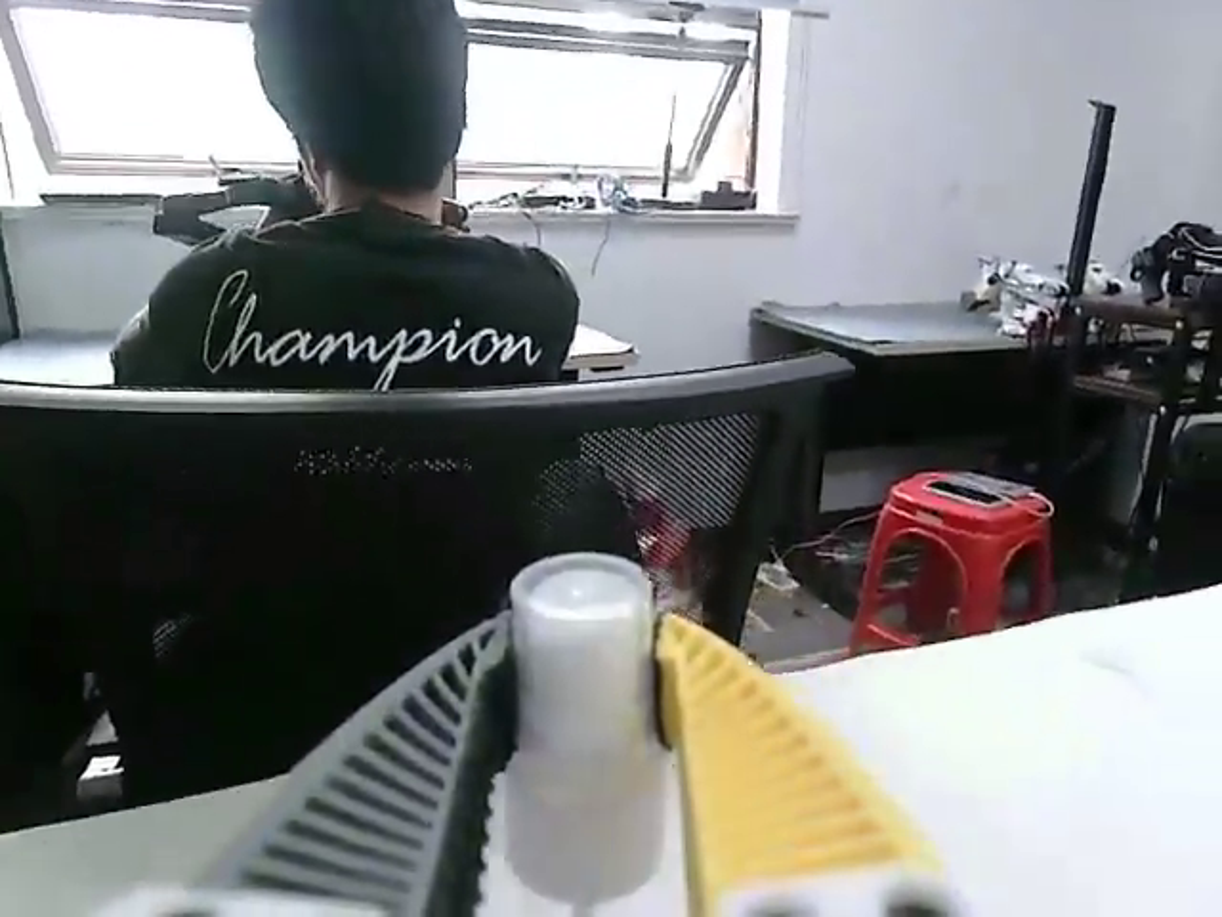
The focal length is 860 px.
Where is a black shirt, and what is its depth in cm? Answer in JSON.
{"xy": [375, 297], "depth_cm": 74.5}
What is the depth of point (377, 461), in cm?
48.3
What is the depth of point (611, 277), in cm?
212.5
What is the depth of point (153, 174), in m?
1.873
